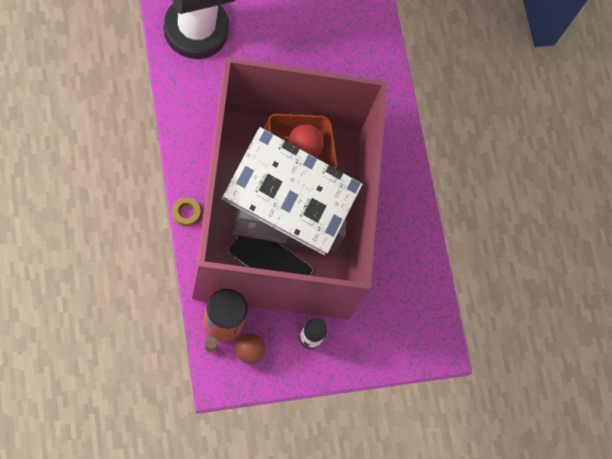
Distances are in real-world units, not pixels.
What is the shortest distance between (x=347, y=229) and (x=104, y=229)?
945mm

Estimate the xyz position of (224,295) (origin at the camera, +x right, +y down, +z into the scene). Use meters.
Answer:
(-0.147, 0.119, 2.139)

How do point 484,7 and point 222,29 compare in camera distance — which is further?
point 484,7

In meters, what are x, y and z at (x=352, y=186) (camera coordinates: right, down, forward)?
(0.084, -0.077, 2.165)

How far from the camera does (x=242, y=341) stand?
217.9 centimetres

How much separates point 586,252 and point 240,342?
1.37 metres

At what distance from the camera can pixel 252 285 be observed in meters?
2.12

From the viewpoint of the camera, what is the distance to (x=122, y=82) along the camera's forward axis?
3193 millimetres

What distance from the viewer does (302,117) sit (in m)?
2.24

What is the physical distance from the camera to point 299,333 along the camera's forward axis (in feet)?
7.38

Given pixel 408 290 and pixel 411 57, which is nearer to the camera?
pixel 408 290

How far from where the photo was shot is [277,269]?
2.27 m

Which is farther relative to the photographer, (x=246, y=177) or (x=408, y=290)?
(x=408, y=290)

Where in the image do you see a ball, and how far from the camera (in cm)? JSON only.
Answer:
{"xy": [250, 348], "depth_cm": 217.1}

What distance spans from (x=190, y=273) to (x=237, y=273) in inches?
8.82

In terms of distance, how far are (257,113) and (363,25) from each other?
0.31 metres

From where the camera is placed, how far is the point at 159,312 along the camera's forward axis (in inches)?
118.51

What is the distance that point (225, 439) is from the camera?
293.3 cm

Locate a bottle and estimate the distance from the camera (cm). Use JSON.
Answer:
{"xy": [313, 333], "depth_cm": 215.9}
